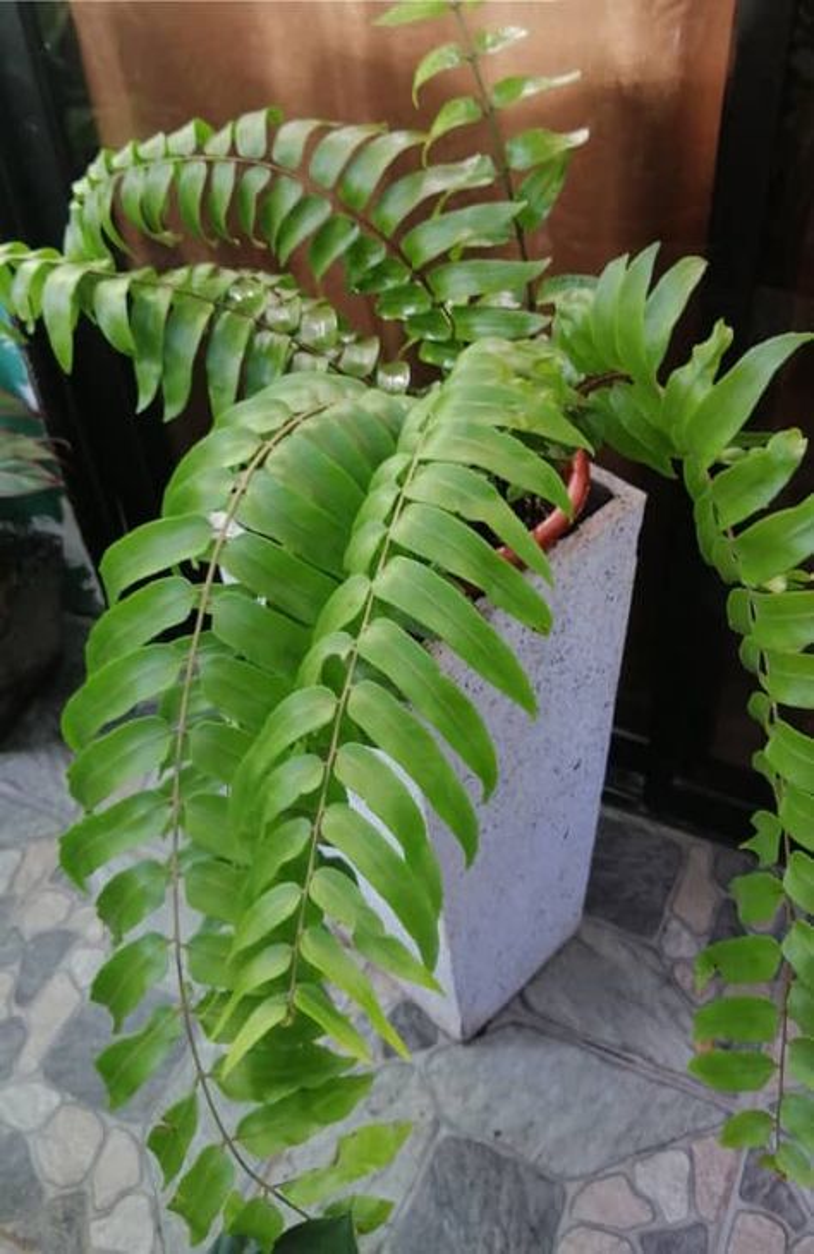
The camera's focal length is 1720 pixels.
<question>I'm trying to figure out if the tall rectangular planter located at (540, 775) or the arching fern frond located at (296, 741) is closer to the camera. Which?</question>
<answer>arching fern frond</answer>
